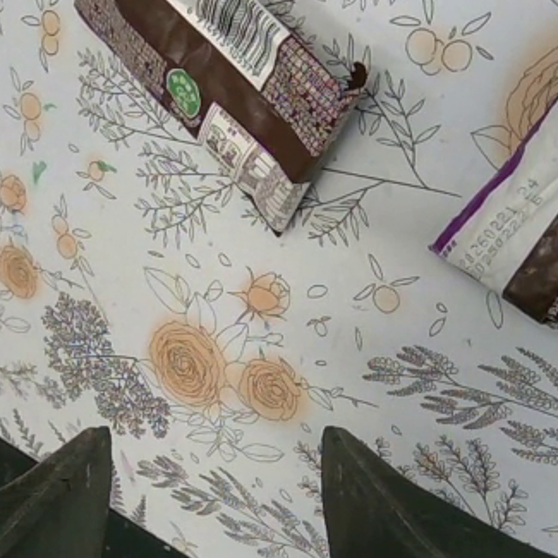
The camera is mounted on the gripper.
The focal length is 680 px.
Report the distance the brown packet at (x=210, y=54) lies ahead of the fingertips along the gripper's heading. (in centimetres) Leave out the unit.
12.3

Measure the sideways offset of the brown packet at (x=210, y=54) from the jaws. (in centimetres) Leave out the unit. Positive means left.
0.2

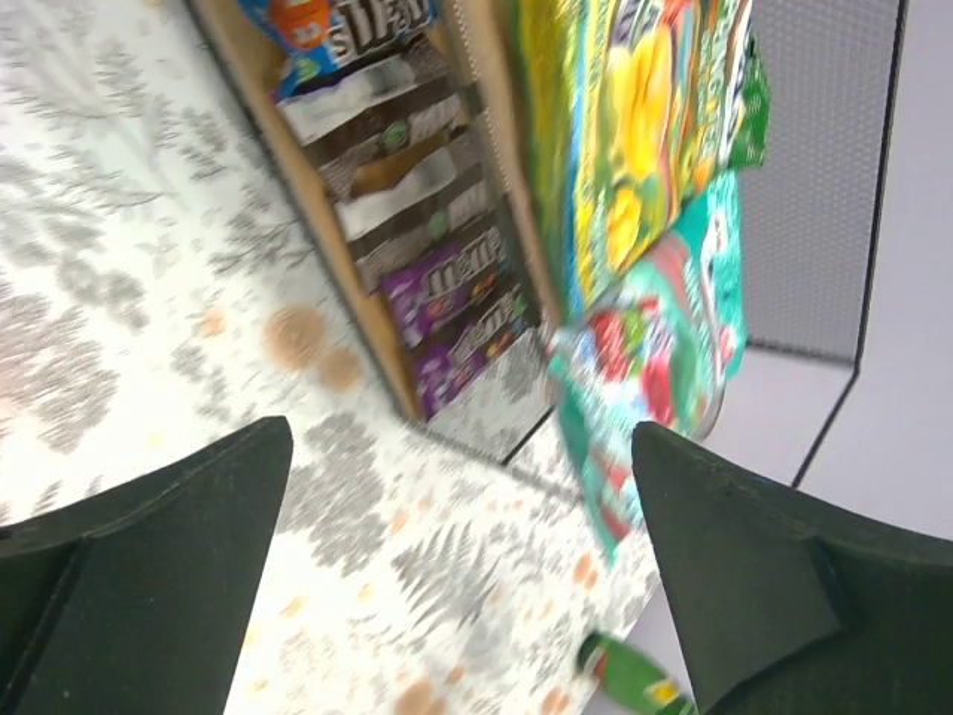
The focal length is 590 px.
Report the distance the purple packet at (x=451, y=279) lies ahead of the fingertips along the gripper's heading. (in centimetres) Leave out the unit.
20.6

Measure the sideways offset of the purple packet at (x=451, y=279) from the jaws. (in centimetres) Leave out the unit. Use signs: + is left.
0.8

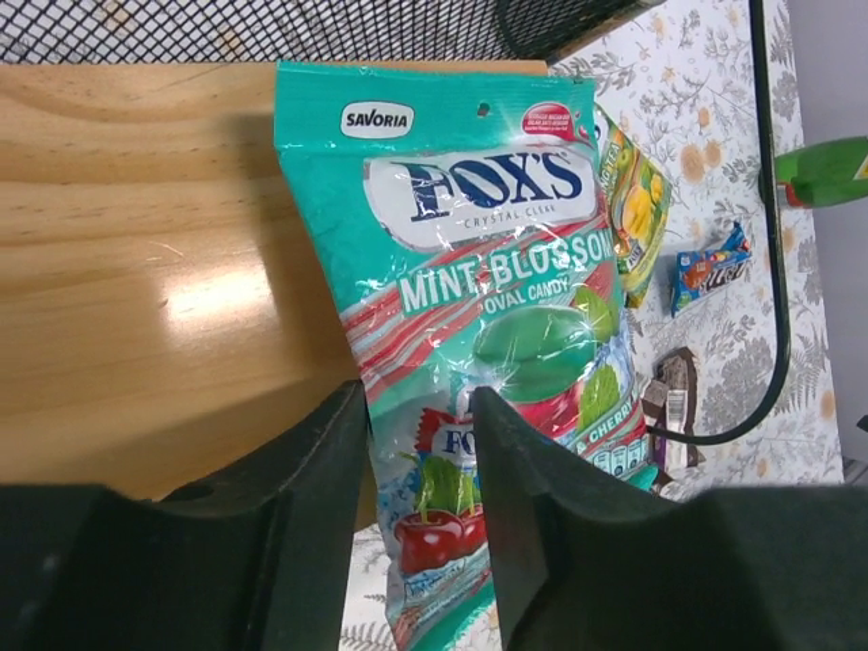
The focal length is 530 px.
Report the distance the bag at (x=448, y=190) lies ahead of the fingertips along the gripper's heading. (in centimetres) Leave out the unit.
4.8

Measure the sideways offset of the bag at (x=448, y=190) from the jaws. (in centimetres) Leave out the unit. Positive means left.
-0.8

